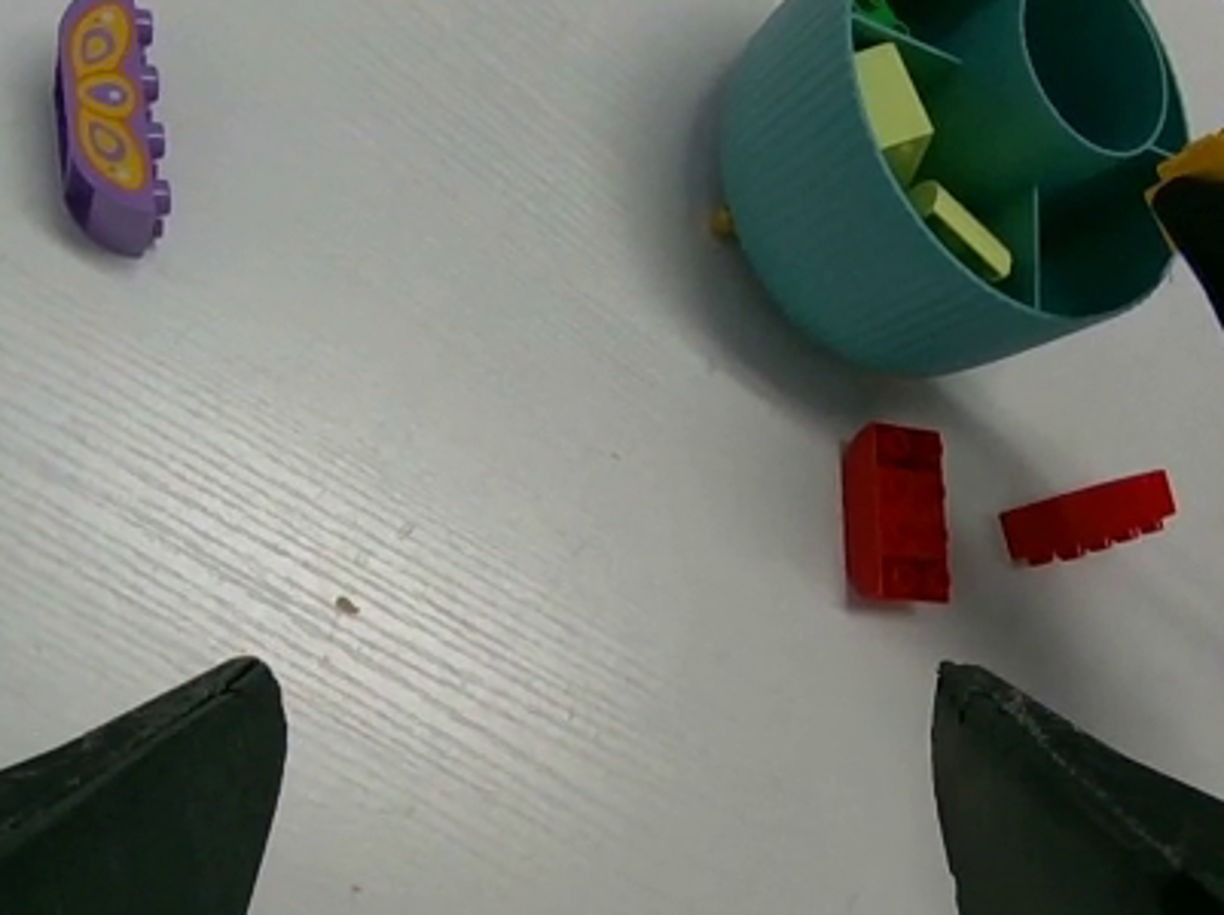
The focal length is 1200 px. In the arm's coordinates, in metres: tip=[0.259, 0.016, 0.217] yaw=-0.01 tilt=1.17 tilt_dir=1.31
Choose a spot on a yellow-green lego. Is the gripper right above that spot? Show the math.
Yellow-green lego: pixel (901, 129)
Where the gripper would land: (244, 757)
Offset right in the image ≈ 0.149 m
Offset up in the image ≈ 0.180 m
Image right, in the arm's axes = (cos(yaw), sin(yaw)) = (cos(-0.01), sin(-0.01)) = (1.000, -0.010)
Image up, in the arm's axes = (-sin(yaw), cos(yaw)) = (0.010, 1.000)
Move = offset right × image right + offset up × image up = 0.149 × (1.000, -0.010) + 0.180 × (0.010, 1.000) = (0.151, 0.179) m
Goal = tip + move = (0.259, 0.016) + (0.151, 0.179) = (0.410, 0.195) m
Distance to move = √(0.151² + 0.179²) = 0.234 m
Lined up (within 0.02 m)? 0.234 ≥ 0.02, so no
